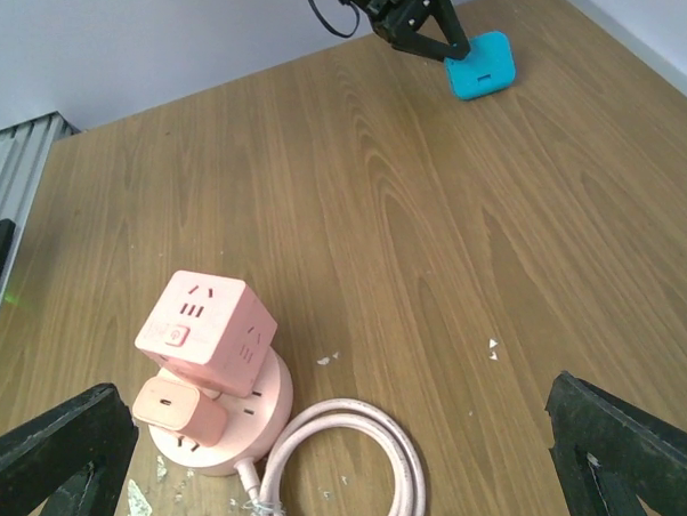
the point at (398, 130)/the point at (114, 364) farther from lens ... the point at (398, 130)
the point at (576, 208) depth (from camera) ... 0.37 metres
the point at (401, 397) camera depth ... 0.31 metres
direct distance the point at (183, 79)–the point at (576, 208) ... 0.55 metres
